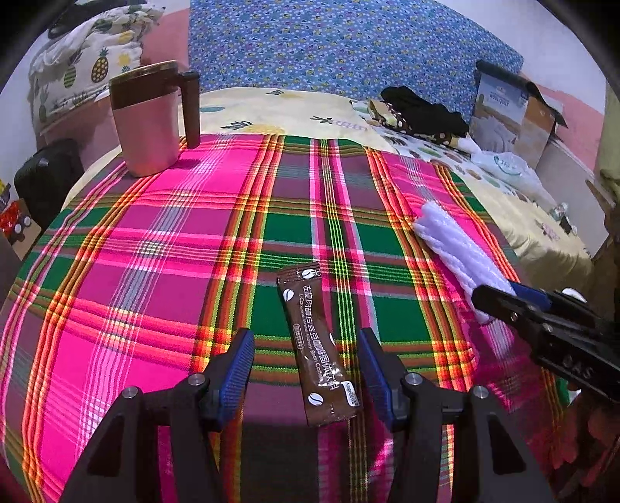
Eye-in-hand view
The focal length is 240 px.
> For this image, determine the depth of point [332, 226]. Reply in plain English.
Point [332, 226] sits 193mm from the camera.
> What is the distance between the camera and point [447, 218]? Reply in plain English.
Relative to the camera, point [447, 218] sits at a depth of 175mm.
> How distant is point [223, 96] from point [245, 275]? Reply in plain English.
The Euclidean distance from point [245, 275] to point [223, 96] measures 1101mm.
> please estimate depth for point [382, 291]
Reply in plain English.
The camera sees point [382, 291] at a depth of 157mm.
